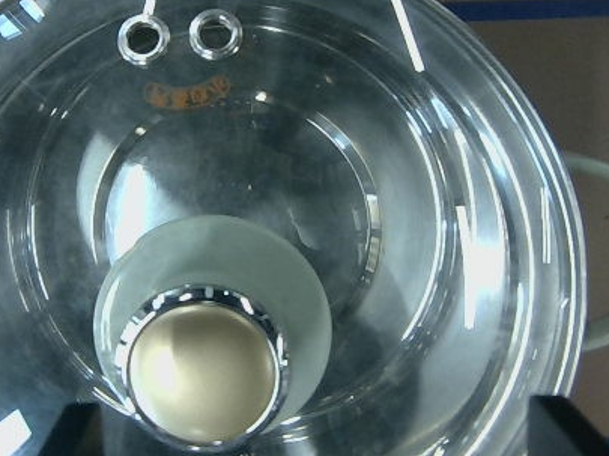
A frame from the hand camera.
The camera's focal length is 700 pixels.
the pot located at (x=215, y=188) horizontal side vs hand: Left
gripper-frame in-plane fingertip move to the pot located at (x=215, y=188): Left by 0.03 m, up by 0.03 m
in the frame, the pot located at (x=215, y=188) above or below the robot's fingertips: Above
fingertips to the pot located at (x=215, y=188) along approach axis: 0.14 m
